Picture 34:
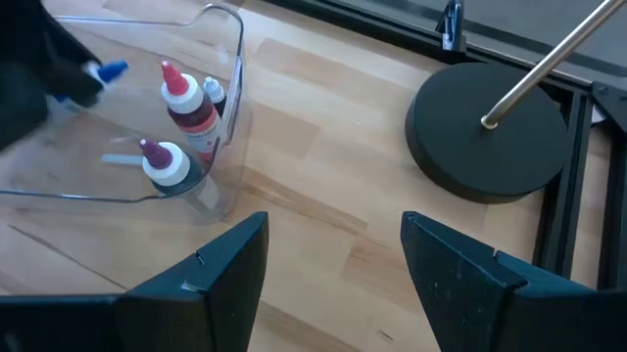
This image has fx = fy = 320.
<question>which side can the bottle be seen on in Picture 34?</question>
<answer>left</answer>
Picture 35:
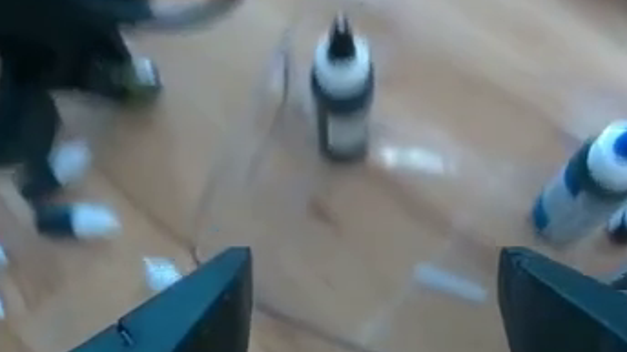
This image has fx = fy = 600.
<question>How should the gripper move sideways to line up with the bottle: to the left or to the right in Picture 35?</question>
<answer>right</answer>
